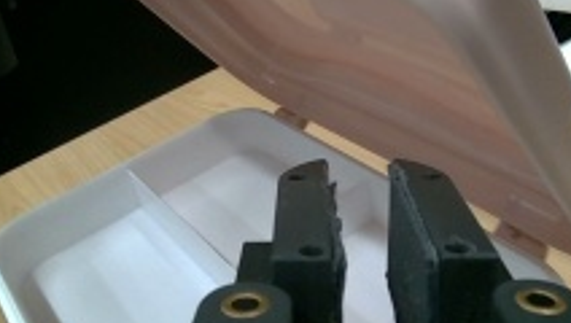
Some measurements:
(1) Which one is more distant from the lens: pixel <144, 219> or pixel <101, 313>?
Solution: pixel <144, 219>
(2) Which of pixel <356, 308> and pixel <230, 152> is at the greater distance from the camera?
Solution: pixel <230, 152>
(3) Could you work out the distance between pixel <101, 313> and pixel <356, 308>?
Solution: 0.11 m
